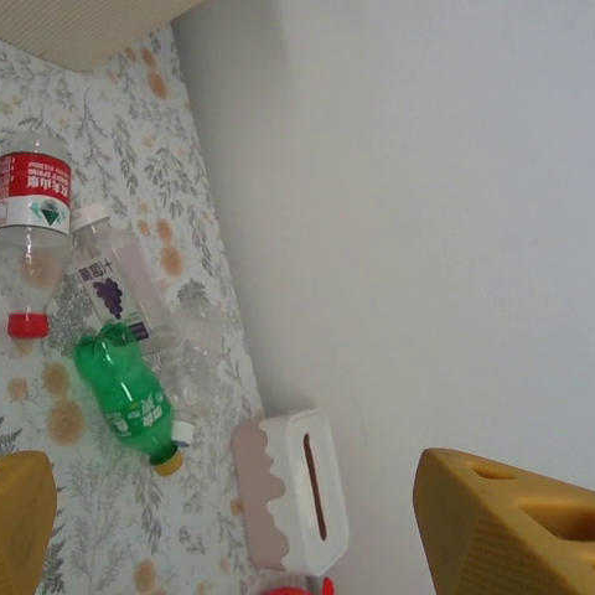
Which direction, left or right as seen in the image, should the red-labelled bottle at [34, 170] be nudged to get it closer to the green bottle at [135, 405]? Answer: right
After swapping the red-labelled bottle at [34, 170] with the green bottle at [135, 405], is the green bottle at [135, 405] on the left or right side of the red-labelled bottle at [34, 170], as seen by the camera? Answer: left
